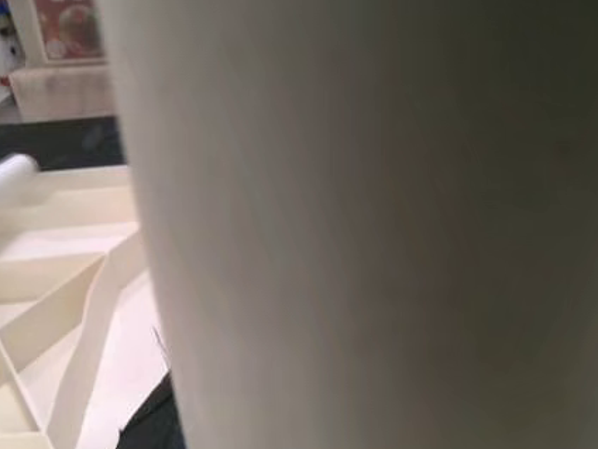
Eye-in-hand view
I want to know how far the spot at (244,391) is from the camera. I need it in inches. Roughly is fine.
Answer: Estimated at 2in.
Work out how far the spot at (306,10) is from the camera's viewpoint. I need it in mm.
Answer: The spot at (306,10) sits about 46mm away.
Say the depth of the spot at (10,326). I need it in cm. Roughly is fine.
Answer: It's about 30cm away.
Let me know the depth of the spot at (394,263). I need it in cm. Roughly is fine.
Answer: Looks like 5cm.
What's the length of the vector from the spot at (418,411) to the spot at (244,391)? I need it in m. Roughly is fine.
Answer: Around 0.02m, point to point.
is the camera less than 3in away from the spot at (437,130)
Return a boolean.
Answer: true
